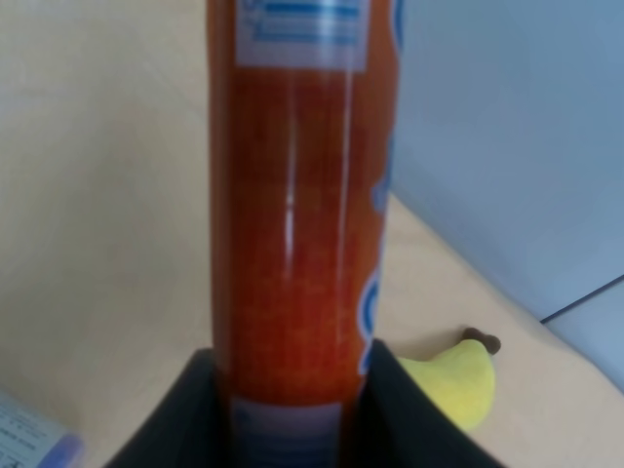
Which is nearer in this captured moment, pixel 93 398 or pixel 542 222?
pixel 93 398

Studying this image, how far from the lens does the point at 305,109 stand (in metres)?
0.076

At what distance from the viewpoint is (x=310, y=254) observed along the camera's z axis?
3.27 inches

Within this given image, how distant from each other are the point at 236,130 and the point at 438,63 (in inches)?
13.25

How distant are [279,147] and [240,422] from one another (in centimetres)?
4.6

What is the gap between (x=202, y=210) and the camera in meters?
0.392

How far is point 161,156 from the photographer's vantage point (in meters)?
0.404

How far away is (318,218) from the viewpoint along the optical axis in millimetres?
82

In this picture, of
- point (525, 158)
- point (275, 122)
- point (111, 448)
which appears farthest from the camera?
point (525, 158)

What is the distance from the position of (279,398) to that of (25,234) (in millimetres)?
302

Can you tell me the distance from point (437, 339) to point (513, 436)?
0.075 meters

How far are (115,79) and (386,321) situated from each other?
0.831ft

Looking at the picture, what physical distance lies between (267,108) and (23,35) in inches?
16.31

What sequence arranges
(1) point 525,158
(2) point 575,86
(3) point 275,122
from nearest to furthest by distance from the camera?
1. (3) point 275,122
2. (2) point 575,86
3. (1) point 525,158

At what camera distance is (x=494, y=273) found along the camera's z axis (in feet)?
1.479

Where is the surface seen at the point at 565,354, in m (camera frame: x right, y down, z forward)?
(0.178, 0.077, 0.433)

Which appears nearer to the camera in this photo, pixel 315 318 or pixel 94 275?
pixel 315 318

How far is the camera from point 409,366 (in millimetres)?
339

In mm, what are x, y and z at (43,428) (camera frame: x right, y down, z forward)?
(-116, 77, 255)

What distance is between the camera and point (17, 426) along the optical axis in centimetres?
24.9

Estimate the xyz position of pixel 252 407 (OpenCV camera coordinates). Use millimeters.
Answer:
(-10, 25, 94)

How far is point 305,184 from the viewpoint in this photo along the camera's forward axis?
0.261 ft
